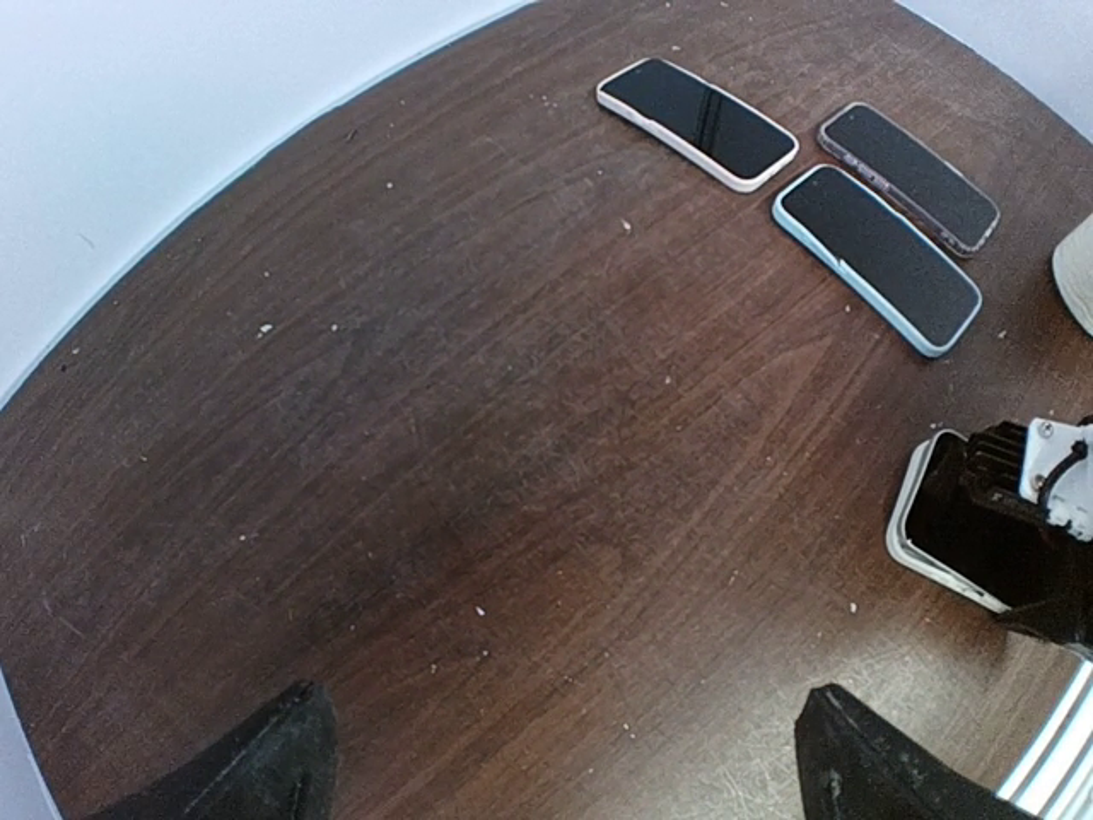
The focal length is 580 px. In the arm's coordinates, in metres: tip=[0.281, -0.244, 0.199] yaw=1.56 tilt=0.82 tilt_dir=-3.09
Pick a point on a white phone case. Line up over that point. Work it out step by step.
White phone case: pixel (612, 103)
Where the gripper would land: (595, 679)
Error right in the image ≈ 0.023 m
Error up in the image ≈ 0.388 m
Image right, in the arm's axes = (cos(yaw), sin(yaw)) = (cos(1.56), sin(1.56)) = (0.011, 1.000)
Image up, in the arm's axes = (-sin(yaw), cos(yaw)) = (-1.000, 0.011)
Move = error right · image right + error up · image up = 0.023 · (0.011, 1.000) + 0.388 · (-1.000, 0.011) = (-0.388, 0.027) m
Goal = tip + move = (0.281, -0.244) + (-0.388, 0.027) = (-0.107, -0.217) m
Distance to move = √((-0.388)² + 0.027²) = 0.389 m
Lined up before the move (within 0.02 m)? 0.389 ≥ 0.02, so no
